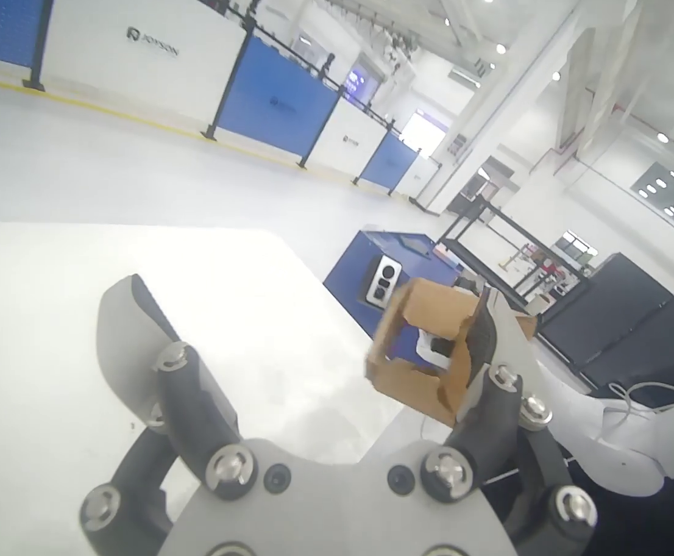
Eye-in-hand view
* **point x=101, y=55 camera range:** 224.2 cm
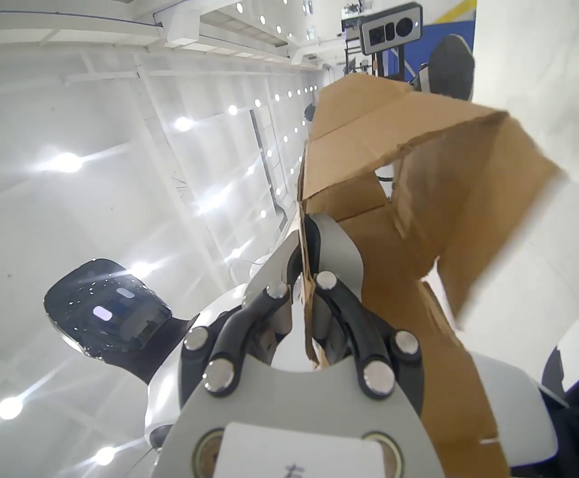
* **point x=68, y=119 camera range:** 241.2 cm
